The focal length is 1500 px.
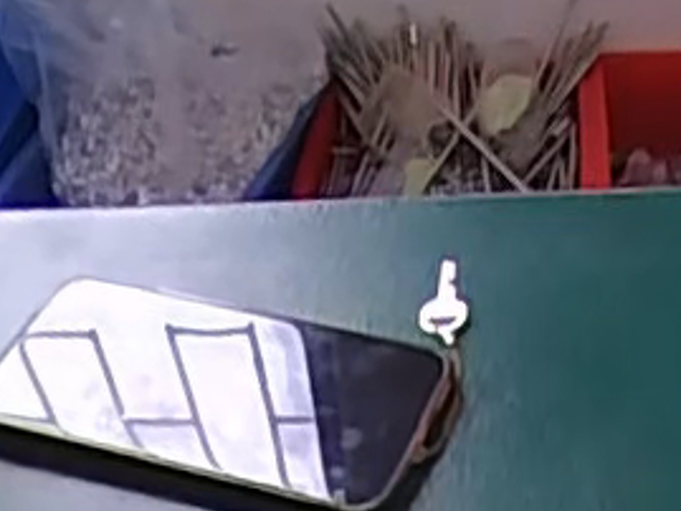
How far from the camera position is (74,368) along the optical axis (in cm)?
54.4

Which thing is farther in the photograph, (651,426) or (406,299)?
(406,299)

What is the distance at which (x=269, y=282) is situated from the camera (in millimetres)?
593

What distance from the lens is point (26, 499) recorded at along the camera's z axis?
1.773ft

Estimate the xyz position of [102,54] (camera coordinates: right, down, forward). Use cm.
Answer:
(-22.7, -19.5, 148.7)

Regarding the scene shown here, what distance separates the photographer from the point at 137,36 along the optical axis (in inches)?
57.68

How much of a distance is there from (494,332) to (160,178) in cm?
101.1

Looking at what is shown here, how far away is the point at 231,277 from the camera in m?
0.60

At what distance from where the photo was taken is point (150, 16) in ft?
4.70

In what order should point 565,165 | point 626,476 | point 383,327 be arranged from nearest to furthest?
point 626,476, point 383,327, point 565,165

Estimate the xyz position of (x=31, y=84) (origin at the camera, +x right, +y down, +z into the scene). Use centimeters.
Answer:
(-30.1, -16.9, 152.7)

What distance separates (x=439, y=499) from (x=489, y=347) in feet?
0.22

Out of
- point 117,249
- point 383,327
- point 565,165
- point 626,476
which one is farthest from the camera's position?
point 565,165

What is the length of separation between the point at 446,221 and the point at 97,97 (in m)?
0.99

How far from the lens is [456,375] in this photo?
0.54 m

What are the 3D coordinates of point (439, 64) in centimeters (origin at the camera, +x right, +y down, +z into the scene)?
(10.8, -20.8, 163.7)

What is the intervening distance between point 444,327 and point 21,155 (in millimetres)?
1069

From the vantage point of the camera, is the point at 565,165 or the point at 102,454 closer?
the point at 102,454

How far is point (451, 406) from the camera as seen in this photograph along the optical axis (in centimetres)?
52.7

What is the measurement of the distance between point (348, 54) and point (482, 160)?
0.18 metres

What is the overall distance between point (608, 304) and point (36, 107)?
42.66 inches

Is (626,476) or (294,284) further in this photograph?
(294,284)

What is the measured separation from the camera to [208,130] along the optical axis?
61.15 inches
